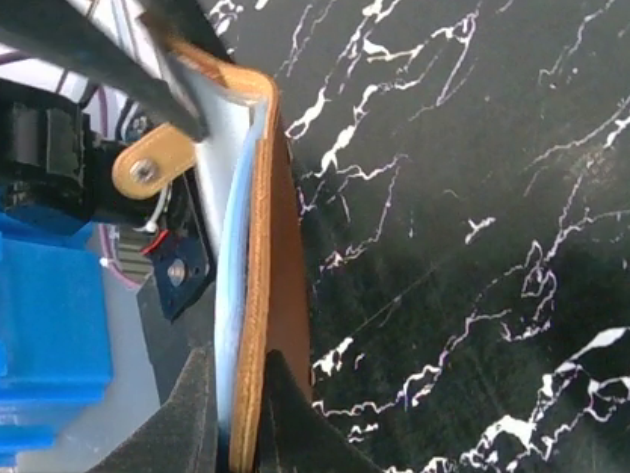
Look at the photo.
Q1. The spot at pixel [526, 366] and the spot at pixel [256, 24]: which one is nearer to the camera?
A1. The spot at pixel [526, 366] is closer to the camera.

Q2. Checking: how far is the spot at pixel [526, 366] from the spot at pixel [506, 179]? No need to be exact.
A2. Approximately 74 mm.

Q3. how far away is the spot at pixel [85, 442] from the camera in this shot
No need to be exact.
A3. Estimated at 574 mm.

